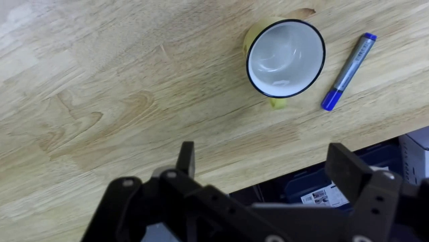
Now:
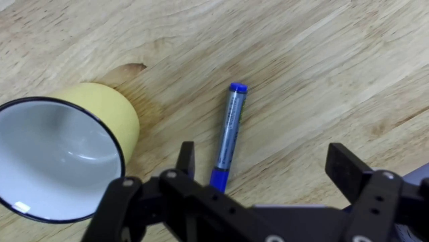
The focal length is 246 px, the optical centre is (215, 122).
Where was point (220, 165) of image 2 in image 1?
[339, 88]
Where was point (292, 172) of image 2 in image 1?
[377, 103]
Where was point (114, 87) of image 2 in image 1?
hidden
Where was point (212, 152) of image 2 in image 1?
[333, 79]
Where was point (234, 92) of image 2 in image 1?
[369, 38]
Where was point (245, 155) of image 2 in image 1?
[352, 85]
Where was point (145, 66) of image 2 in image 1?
[315, 12]
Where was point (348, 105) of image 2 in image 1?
out of view
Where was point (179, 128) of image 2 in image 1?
hidden
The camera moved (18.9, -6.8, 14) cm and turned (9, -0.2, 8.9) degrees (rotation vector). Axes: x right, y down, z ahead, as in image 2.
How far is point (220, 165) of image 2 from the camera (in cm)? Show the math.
Match in image 1: (339, 88)
Lens distortion: small
With the camera's turn undone = (339, 88) rotated by (-9, 0.2, -8.9) degrees = (334, 108)
Shift in x = 334 − 220 = 114 px
Pixels from centre = 334 − 215 = 119 px
Depth = (focal length × move right − pixels from centre × move ahead) ÷ shift = (246 × 18.9 − 119 × 14) ÷ 114 = (4649.4 − 1666) ÷ 114 = 2983.4 ÷ 114 = 26.2 cm
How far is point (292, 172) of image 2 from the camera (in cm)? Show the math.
Match in image 1: (377, 103)
Lens distortion: small
With the camera's turn undone = (377, 103) rotated by (-9, 0.2, -8.9) degrees = (375, 117)
Shift in x = 375 − 292 = 83 px
Pixels from centre = 375 − 215 = 160 px
Depth = (focal length × move right − pixels from centre × move ahead) ÷ shift = (246 × 18.9 − 160 × 14) ÷ 83 = (4649.4 − 2240) ÷ 83 = 2409.4 ÷ 83 = 29.0 cm
